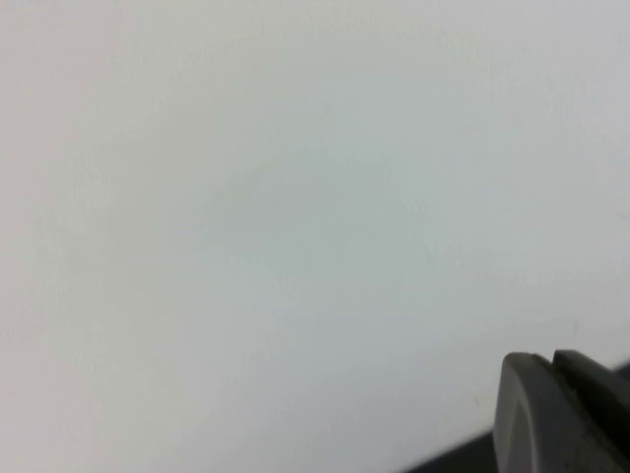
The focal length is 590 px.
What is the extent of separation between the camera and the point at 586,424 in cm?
8.4

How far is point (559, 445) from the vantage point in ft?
0.252

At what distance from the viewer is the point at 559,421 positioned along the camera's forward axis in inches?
3.29

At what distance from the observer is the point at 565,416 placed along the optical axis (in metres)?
0.085

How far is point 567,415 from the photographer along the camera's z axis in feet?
0.279

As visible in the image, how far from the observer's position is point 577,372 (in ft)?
0.327
